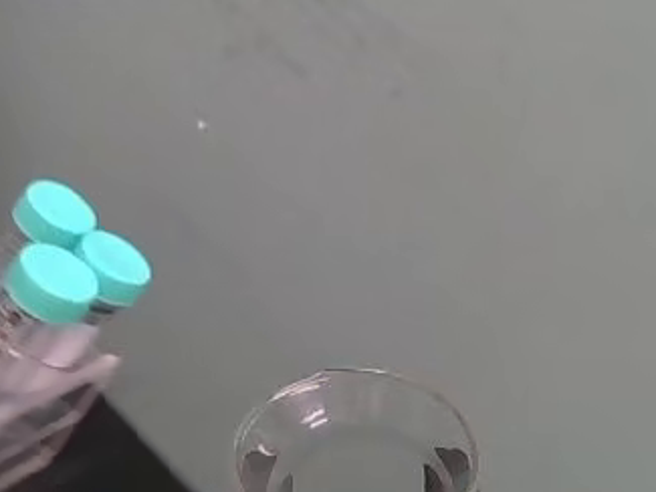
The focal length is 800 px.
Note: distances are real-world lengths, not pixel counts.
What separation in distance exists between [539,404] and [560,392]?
0.019m

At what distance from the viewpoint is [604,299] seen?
0.615 metres

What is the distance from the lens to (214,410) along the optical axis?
0.754 m

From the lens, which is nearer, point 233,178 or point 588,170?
point 588,170

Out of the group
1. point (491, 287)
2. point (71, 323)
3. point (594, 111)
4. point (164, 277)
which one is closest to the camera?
point (71, 323)

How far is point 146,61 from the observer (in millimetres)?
719

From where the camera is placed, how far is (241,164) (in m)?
0.702

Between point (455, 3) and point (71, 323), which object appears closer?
point (71, 323)

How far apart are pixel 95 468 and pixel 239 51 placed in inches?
15.72

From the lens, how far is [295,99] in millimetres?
674

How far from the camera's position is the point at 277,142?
686mm

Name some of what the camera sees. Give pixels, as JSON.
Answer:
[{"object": "beaker", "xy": [358, 480]}]

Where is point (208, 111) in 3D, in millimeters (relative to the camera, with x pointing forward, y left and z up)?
(704, 107, 121)

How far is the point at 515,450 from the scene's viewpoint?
660 mm

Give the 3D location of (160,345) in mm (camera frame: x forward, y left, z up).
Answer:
(763, 161, -95)

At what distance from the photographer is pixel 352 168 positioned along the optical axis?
667 mm

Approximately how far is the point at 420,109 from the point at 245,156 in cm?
16.3

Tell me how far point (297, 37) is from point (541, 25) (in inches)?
7.83
